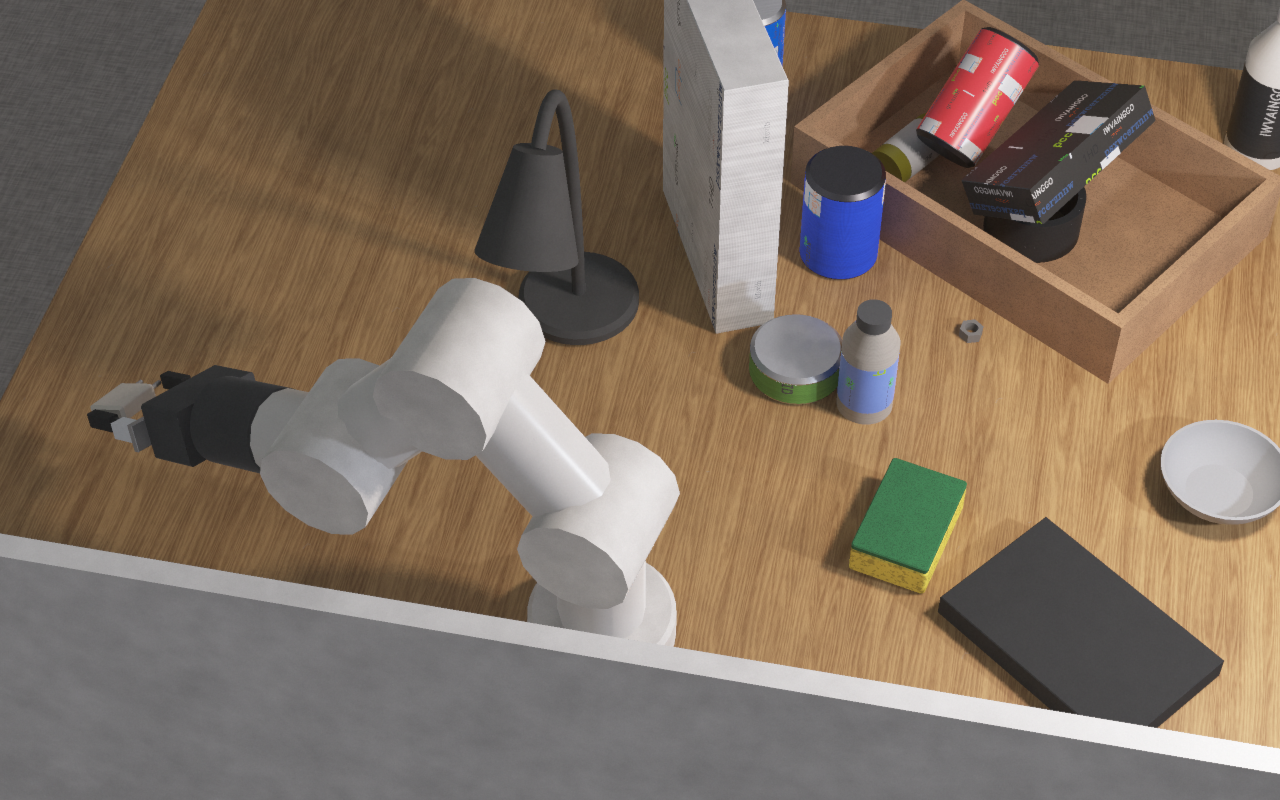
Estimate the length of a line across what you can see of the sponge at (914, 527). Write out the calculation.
True size ~ 7.0 cm
Opposite edges: (869, 507), (946, 542)
Size in pixels = sqrt((946 - 869)**2 + (542 - 507)**2) = 85 px
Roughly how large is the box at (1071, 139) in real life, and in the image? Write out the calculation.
True size ~ 19.0 cm
Opposite edges: (986, 215), (1134, 85)
Size in pixels = sqrt((1134 - 986)**2 + (215 - 85)**2) = 197 px
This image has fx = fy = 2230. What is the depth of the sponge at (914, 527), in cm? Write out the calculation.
Distance = focal length * true size / size in pixels = 2230 * 7.0 / 85 = 183.6 cm
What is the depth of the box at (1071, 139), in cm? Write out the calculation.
Distance = focal length * true size / size in pixels = 2230 * 19.0 / 197 = 215.1 cm
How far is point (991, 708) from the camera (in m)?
1.557
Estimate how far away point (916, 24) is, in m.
3.627
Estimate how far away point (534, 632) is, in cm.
160.0
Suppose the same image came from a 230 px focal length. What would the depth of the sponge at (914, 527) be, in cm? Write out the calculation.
Distance = focal length * true size / size in pixels = 230 * 7.0 / 85 = 18.9 cm
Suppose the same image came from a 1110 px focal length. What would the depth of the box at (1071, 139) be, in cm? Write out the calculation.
Distance = focal length * true size / size in pixels = 1110 * 19.0 / 197 = 107.1 cm
